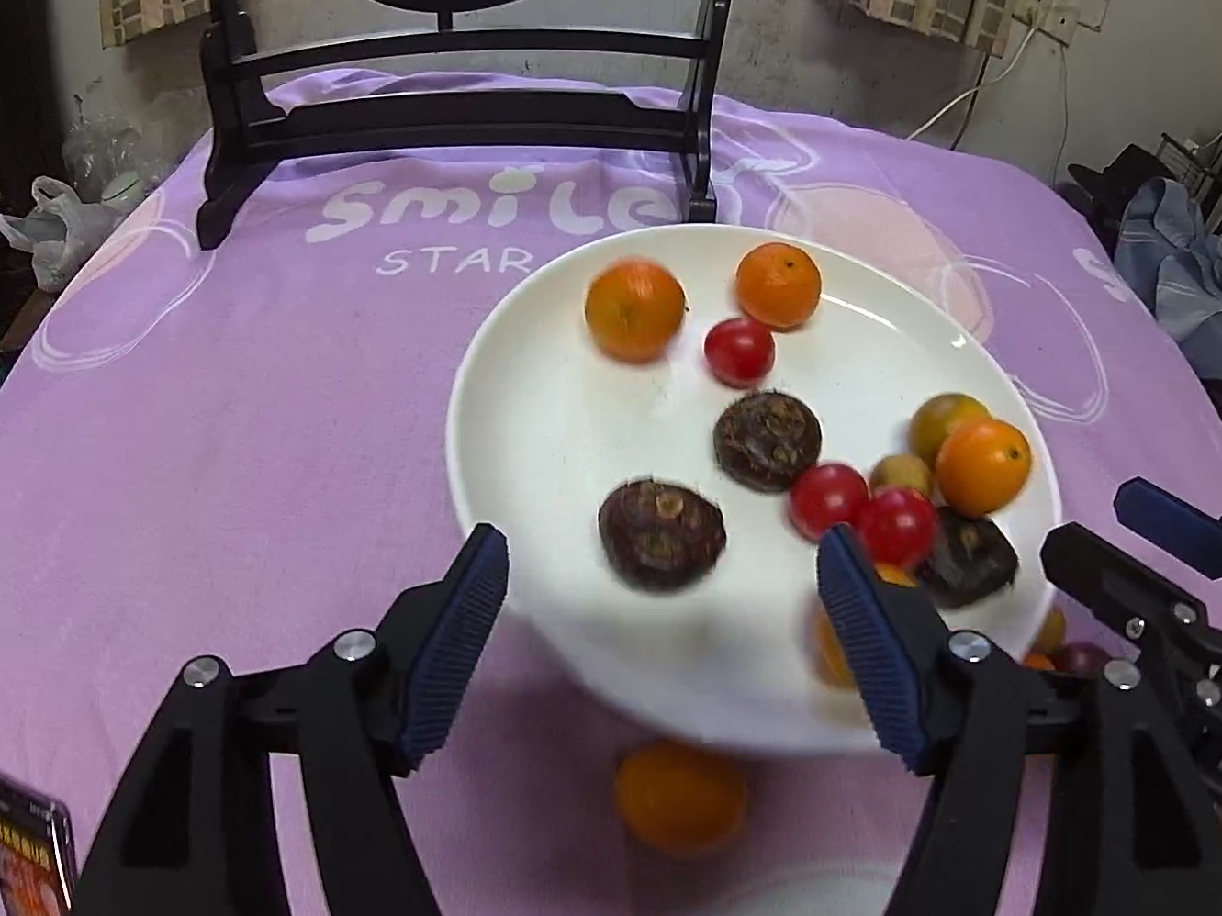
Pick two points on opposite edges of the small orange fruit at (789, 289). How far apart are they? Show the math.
True size ≈ 4.4 cm
Edge pixels: (739, 264), (817, 304)
Apparent size = √((817 − 739)² + (304 − 264)²) = 88 px
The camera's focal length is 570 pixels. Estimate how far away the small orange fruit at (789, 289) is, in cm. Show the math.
Depth = focal length × true size / apparent size = 570 × 4.4 / 88 = 28.5 cm
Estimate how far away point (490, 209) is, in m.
0.325
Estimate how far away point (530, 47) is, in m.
0.299
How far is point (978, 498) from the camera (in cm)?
18.2
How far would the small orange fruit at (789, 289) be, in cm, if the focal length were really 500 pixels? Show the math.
Depth = focal length × true size / apparent size = 500 × 4.4 / 88 = 25.0 cm
